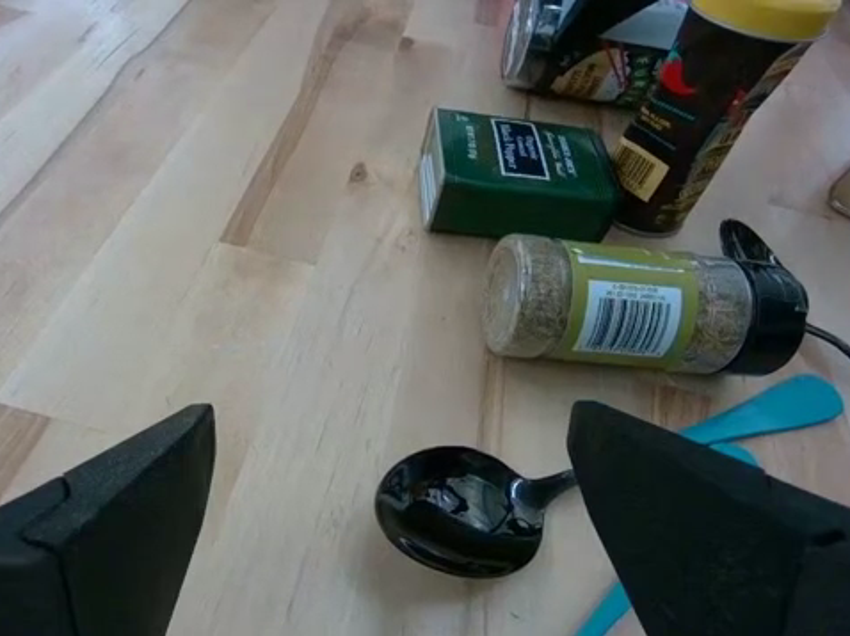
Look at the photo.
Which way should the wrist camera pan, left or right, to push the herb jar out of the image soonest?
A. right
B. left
B
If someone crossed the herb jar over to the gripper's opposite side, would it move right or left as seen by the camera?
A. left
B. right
A
